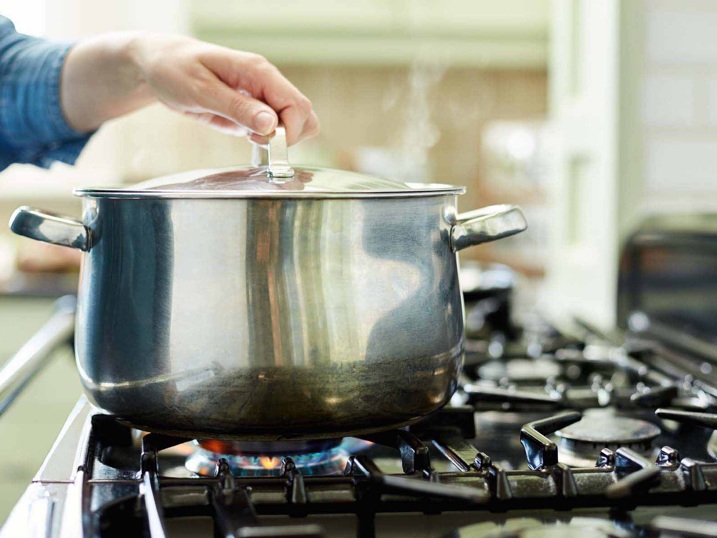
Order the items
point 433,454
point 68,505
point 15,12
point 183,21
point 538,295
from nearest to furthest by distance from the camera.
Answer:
point 68,505 → point 433,454 → point 538,295 → point 15,12 → point 183,21

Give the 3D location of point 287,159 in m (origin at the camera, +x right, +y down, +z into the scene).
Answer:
(-0.04, -0.07, 0.52)

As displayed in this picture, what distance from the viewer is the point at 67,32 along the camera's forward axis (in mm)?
3144

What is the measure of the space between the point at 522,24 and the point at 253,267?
3.87m

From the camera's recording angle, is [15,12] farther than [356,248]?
Yes

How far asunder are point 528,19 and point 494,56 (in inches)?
29.4

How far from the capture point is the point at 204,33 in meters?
3.93

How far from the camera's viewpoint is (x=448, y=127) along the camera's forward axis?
17.5 ft

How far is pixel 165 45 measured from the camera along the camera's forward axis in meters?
0.63

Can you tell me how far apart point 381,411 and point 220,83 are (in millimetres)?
284

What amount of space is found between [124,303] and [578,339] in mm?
561

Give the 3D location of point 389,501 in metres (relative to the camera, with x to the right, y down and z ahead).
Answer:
(0.02, 0.12, 0.43)

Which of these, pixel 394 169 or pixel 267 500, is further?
pixel 394 169

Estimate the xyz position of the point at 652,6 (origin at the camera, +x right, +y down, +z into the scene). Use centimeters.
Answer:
(42, -38, 118)

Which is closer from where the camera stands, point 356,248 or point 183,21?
point 356,248

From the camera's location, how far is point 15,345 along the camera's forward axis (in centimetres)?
197

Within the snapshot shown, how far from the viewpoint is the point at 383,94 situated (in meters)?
5.10

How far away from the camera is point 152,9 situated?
3435 mm

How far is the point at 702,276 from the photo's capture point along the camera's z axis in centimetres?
99

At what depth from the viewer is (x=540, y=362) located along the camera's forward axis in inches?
32.3

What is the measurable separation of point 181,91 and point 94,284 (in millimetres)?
198

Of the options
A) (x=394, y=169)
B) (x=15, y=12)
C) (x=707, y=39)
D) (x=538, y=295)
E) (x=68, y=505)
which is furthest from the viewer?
(x=394, y=169)

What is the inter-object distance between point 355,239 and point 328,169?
0.10 m
